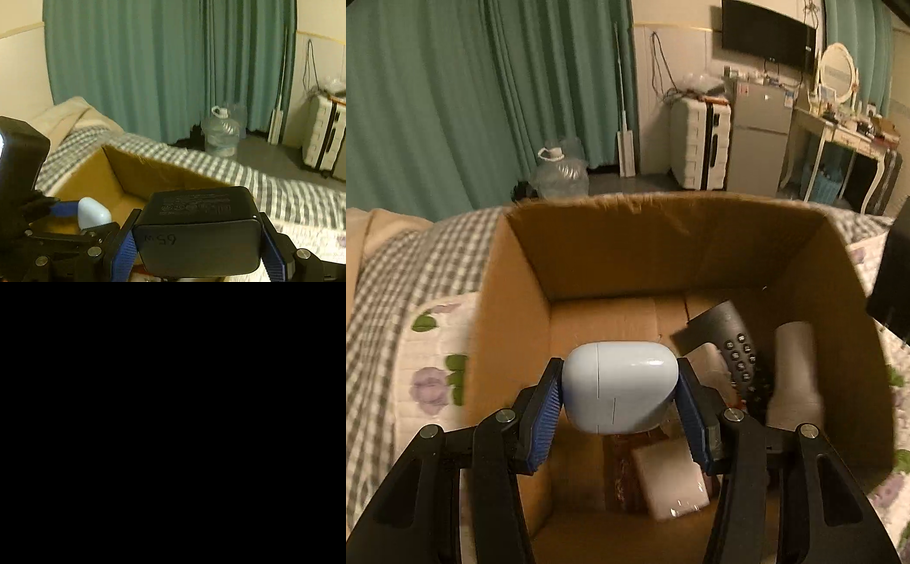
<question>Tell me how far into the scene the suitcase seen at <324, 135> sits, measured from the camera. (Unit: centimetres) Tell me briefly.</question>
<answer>Maybe 115.7 cm.</answer>
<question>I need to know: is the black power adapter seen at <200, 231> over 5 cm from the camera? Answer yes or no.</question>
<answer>yes</answer>
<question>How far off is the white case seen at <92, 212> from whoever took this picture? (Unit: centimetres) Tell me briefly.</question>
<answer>About 19.0 cm.</answer>
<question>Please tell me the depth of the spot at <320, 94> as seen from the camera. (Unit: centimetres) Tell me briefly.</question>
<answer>Depth: 121.0 cm.</answer>
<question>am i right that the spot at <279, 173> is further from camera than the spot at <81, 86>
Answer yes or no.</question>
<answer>yes</answer>
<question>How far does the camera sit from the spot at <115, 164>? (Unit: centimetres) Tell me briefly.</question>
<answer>28.4 cm.</answer>
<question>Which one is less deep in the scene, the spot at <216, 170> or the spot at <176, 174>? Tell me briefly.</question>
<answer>the spot at <176, 174></answer>
